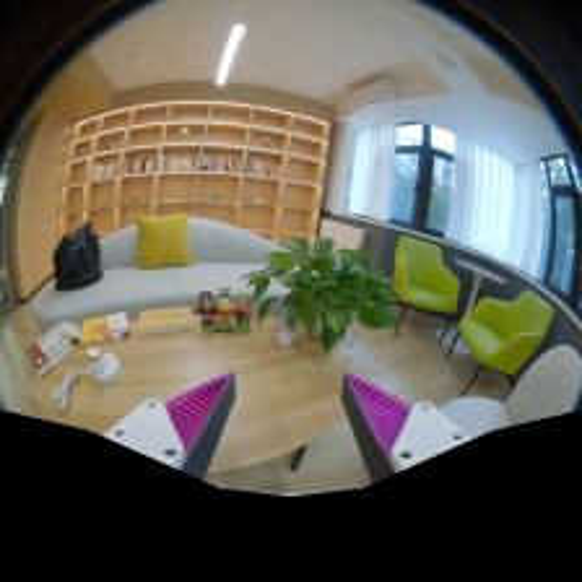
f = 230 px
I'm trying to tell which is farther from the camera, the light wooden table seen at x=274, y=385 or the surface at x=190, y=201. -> the surface at x=190, y=201
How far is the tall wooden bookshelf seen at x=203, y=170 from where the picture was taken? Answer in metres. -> approximately 2.45 meters
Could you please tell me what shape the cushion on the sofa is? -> Roughly square
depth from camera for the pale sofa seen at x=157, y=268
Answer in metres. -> approximately 1.32 meters
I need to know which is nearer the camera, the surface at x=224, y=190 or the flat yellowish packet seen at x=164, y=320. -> the flat yellowish packet seen at x=164, y=320
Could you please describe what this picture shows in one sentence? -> A wide-angle view of a lounge with a wooden table holding a leafy plant, books and small items, with a sofa, a lit bookshelf, chairs and windows around it, and two gripper fingers in the foreground.
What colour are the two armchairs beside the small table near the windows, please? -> Lime green
